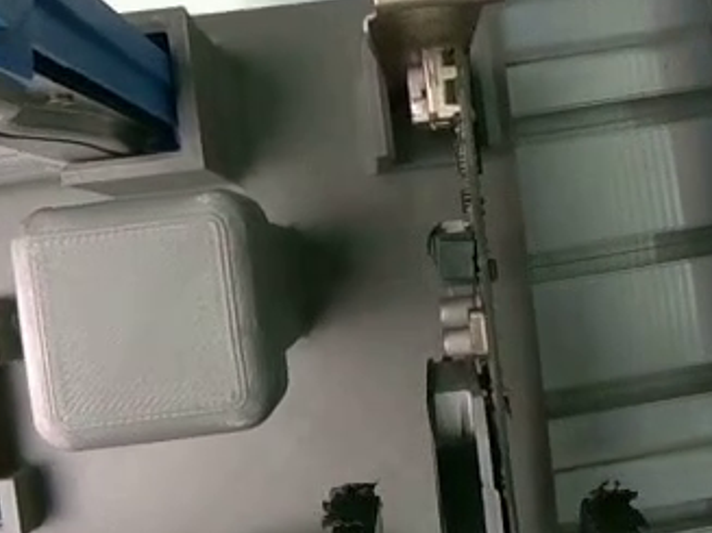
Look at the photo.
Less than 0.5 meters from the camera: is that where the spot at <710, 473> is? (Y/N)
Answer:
Y.
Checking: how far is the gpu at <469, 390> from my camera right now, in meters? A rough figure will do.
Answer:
The gpu at <469, 390> sits about 0.17 meters away.
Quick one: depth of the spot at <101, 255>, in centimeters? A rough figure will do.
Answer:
About 10 centimeters from the camera.
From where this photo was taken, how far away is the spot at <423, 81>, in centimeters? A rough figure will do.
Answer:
Estimated at 16 centimeters.
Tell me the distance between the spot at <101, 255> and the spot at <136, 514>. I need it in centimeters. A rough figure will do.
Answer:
Around 17 centimeters, point to point.
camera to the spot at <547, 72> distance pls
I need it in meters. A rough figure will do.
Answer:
Looks like 0.24 meters.
